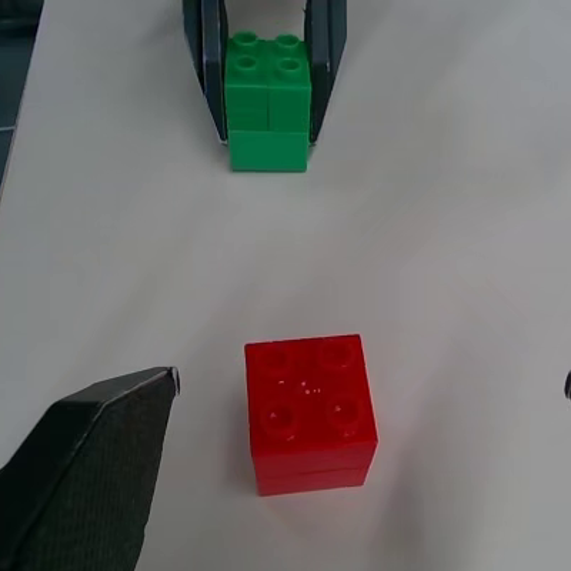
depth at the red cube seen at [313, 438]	0.134 m.
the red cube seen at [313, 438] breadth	0.030 m.
